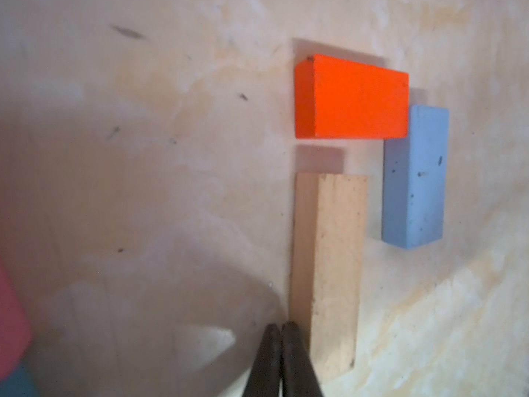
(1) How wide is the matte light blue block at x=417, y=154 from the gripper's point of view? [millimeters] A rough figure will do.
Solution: 30 mm
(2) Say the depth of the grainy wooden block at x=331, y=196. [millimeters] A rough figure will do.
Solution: 86 mm
